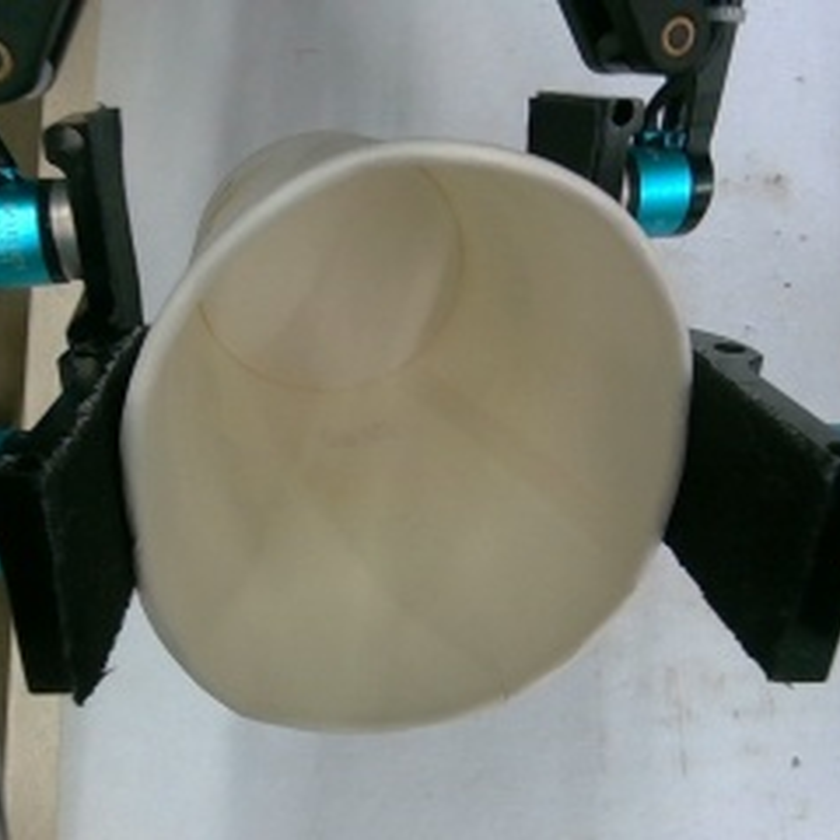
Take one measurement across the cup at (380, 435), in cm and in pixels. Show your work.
Actual size: about 6.6 cm
Edge pixels: (124, 417), (679, 457)
Size in pixels = sqrt((679 - 124)^2 + (457 - 417)^2) = 556 px
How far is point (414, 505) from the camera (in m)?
0.13
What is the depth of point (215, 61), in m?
0.23
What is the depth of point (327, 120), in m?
0.23
